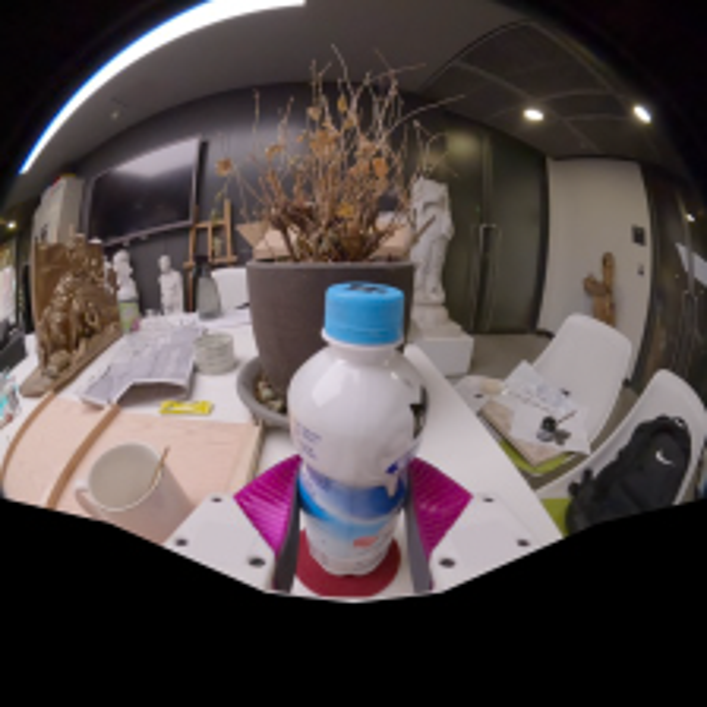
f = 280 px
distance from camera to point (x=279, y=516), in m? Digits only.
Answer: 0.09
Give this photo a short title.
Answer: Gripper Holding a Bottle
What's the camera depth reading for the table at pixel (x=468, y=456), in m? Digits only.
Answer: 0.30
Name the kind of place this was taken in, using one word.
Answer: Office
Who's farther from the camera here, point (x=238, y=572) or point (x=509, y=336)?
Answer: point (x=509, y=336)
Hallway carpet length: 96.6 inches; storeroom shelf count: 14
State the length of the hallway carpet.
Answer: The hallway carpet is 96.6 inches long.
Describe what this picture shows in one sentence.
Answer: A gripper with magenta pads holds a white plastic bottle with a blue cap over a cluttered white table, with a dried potted plant, statues and white chairs around it.
